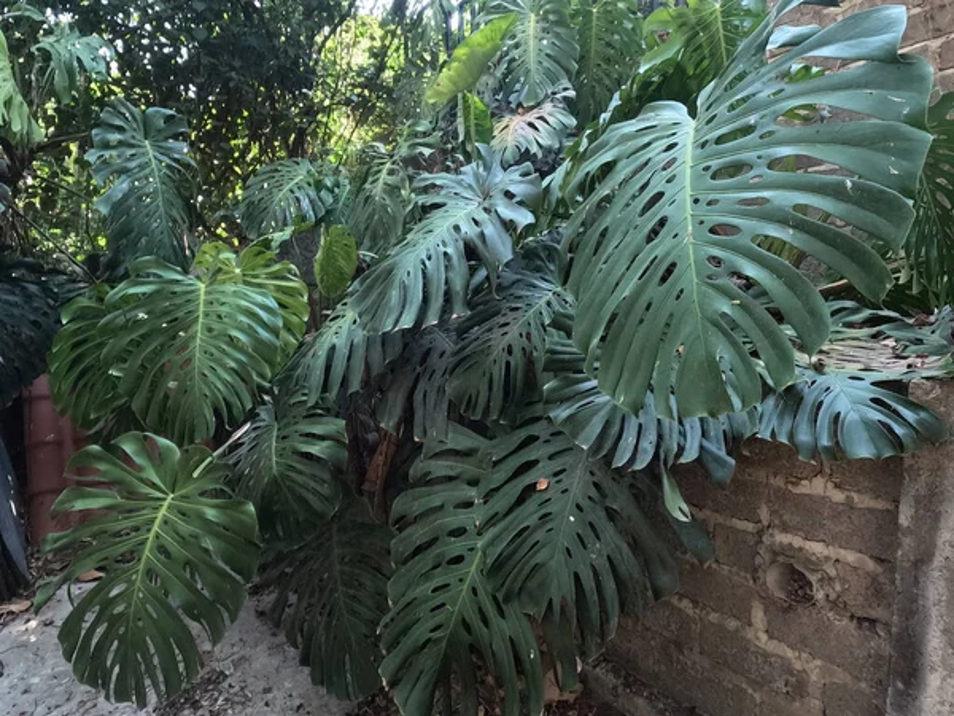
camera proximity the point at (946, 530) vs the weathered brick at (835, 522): the point at (946, 530)
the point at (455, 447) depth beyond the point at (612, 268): 0.54m
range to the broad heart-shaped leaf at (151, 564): 1.66m
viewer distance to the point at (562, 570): 1.52m
